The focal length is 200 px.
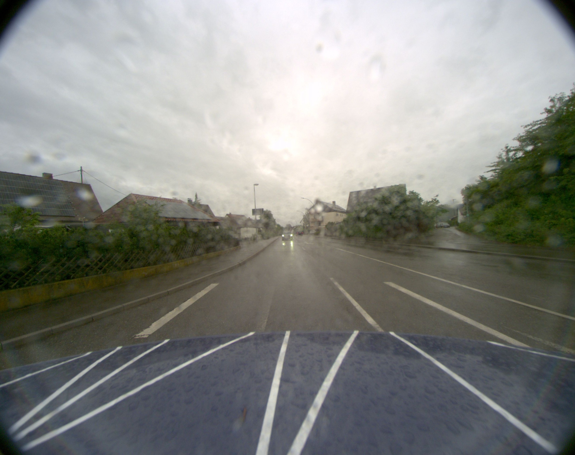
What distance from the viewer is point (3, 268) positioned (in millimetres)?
4255

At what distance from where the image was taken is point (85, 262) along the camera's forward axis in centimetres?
548

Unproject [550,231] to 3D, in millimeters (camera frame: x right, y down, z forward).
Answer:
(13079, 83, 10073)

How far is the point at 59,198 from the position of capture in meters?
21.4

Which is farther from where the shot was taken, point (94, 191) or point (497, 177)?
point (94, 191)

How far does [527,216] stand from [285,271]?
15.9m

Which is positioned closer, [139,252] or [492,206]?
[139,252]

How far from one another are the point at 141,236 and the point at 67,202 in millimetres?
23450

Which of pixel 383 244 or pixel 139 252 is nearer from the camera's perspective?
pixel 139 252

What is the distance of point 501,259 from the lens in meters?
8.93

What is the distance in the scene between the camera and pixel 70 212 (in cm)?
2120

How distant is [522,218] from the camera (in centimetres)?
1258

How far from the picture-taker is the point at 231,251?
14411 mm

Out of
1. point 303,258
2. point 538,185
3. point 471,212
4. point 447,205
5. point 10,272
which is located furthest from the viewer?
point 447,205

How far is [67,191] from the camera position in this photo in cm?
2274

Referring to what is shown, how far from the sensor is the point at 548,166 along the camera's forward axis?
11145 millimetres

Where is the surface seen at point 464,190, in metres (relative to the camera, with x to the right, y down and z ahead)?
(22.03, -4.90, 25.34)

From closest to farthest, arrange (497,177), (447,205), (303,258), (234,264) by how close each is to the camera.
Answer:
(234,264)
(303,258)
(497,177)
(447,205)

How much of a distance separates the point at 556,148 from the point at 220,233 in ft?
67.8

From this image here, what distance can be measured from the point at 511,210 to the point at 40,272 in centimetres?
2433

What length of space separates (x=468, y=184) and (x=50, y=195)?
46780mm

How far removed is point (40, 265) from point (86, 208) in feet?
80.8

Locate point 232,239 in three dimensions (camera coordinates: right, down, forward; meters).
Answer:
(-4.40, 0.75, 15.94)
